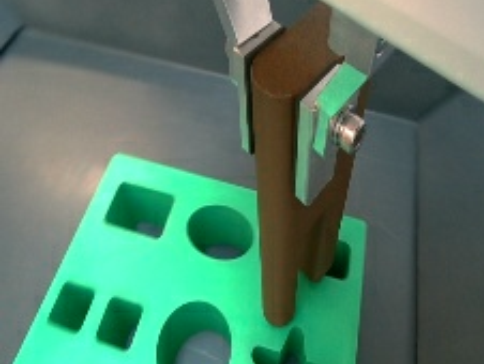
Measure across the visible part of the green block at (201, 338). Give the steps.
True size ≈ 23.2 cm
Opposite edges: (32, 325), (354, 351)
Size in the image = √((354 − 32)² + (351 − 325)²) = 323 px
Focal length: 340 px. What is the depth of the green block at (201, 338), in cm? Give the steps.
Depth = focal length × true size ÷ size in the image = 340 × 23.2 ÷ 323 = 24.4 cm
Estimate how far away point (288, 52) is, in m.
0.12
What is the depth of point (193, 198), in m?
0.29
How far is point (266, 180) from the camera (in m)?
0.14
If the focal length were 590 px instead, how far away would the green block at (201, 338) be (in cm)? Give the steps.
Depth = focal length × true size ÷ size in the image = 590 × 23.2 ÷ 323 = 42.4 cm
